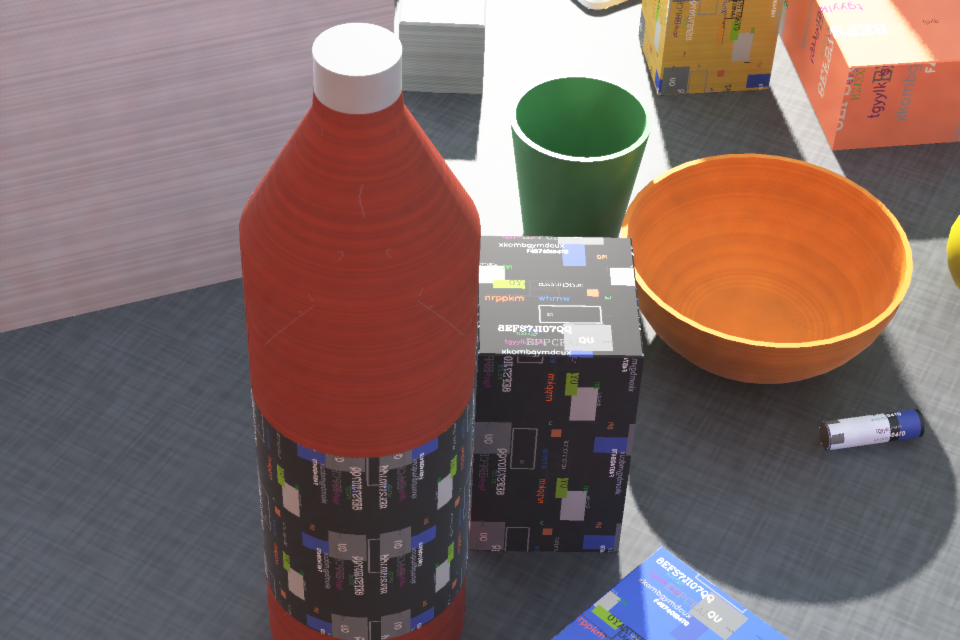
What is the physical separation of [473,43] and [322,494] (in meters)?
0.443

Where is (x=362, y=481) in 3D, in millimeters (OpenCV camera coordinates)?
(-45, 62, 701)

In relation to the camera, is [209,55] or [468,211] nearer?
[468,211]

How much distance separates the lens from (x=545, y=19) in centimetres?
117.1

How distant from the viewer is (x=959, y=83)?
1.061 m

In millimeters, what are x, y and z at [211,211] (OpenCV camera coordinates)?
(-139, -56, 950)

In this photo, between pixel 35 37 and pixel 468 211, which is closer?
pixel 468 211

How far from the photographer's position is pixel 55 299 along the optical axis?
37.47 inches

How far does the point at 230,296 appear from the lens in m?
0.978

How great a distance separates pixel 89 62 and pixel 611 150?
0.970 ft

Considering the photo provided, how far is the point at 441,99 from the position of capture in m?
1.107

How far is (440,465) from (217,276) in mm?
306

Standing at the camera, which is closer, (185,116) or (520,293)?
(520,293)

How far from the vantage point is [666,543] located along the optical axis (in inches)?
34.11

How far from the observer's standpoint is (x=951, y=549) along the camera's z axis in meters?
0.869

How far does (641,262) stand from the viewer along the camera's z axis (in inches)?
37.81

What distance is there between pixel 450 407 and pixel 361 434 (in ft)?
0.121
